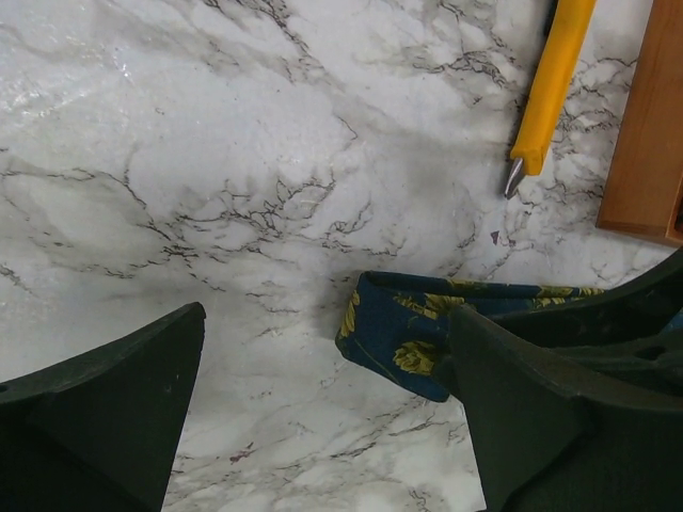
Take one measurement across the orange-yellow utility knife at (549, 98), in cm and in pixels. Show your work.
Physical size ≈ 2.1 cm
Endpoints: (530, 92), (563, 103)
Size in pixels = sqrt((563 - 530)^2 + (103 - 92)^2) = 35 px
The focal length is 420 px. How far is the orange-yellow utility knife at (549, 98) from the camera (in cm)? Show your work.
Depth = focal length * physical size / size in pixels = 420 * 2.1 / 35 = 25.2 cm
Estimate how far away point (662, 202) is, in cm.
27.5
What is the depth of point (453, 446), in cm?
29.1
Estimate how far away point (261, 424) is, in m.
0.222
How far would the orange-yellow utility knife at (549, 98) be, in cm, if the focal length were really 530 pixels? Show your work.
Depth = focal length * physical size / size in pixels = 530 * 2.1 / 35 = 31.8 cm
